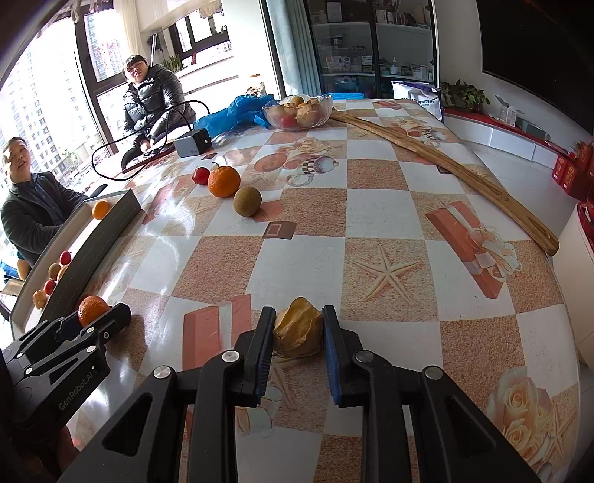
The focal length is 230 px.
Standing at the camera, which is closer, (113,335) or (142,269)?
(113,335)

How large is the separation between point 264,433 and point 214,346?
6.1 centimetres

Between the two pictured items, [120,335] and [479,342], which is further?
[120,335]

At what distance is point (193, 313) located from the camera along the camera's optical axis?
5.62 inches

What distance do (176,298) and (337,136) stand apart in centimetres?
29.6

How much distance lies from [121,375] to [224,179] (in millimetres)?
201

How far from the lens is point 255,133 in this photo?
37.5cm

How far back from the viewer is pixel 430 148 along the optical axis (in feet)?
0.746

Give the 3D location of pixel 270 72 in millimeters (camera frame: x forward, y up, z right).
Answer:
(1125, 1163, -184)

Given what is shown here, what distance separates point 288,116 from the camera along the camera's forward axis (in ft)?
1.050

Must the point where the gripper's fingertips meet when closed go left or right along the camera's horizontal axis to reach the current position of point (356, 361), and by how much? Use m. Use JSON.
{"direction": "right", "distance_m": 0.019}

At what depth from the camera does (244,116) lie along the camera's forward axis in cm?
39.5

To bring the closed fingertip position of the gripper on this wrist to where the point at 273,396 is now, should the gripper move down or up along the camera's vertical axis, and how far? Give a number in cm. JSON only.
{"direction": "down", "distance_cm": 3.7}

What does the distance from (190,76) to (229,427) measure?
6.659ft

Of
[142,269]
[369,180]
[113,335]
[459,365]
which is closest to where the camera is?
[459,365]

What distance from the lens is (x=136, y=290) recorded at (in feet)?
0.539

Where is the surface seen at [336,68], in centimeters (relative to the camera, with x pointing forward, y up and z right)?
(130.0, 139.8, 28.0)

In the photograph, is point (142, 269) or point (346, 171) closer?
point (142, 269)

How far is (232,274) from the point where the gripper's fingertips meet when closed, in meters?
0.063

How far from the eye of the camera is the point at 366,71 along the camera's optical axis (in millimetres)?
1261

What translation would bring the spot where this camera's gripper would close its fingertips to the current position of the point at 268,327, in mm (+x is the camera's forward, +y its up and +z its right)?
(-32, 4, -15)

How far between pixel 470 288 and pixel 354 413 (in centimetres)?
10.8

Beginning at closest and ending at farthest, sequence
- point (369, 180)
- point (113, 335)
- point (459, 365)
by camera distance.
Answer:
point (459, 365)
point (113, 335)
point (369, 180)

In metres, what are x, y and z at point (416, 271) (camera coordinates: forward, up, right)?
(0.138, -0.012, 0.078)

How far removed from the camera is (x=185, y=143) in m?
0.344

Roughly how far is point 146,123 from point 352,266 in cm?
156.4

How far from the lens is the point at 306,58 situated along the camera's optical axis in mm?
1101
